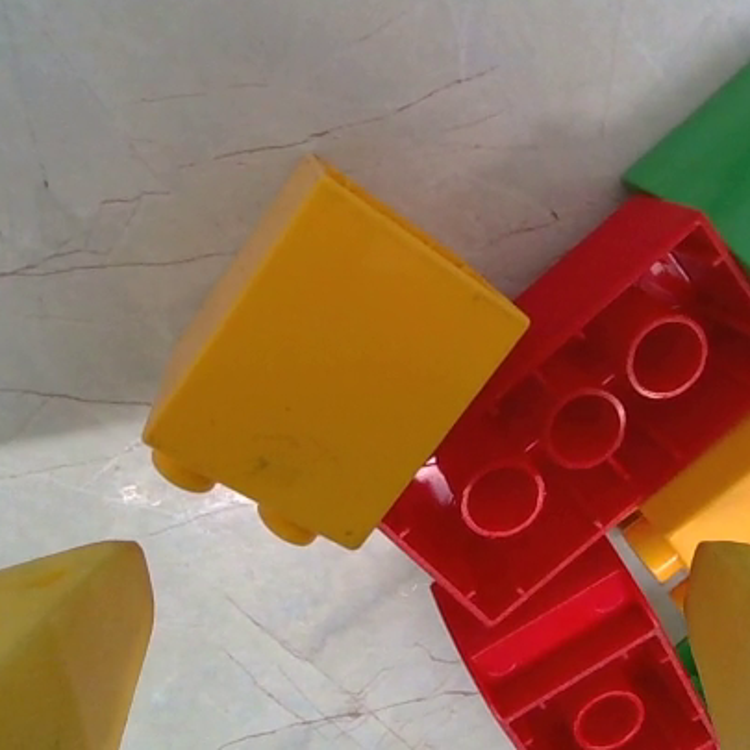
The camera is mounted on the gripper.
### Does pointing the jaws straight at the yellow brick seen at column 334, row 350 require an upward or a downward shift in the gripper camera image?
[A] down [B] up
[B]

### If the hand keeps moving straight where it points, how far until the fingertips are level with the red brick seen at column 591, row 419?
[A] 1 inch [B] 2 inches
[A]

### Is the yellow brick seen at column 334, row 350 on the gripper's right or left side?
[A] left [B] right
[A]

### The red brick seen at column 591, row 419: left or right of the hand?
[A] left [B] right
[B]

